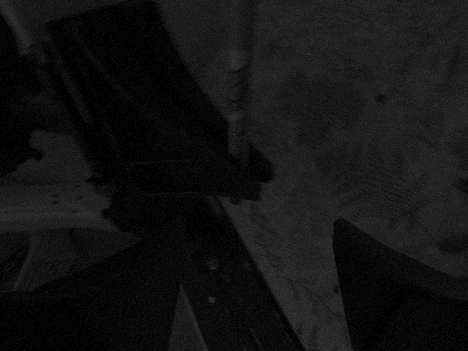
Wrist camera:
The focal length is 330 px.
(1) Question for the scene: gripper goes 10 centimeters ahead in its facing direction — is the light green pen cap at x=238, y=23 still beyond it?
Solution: No.
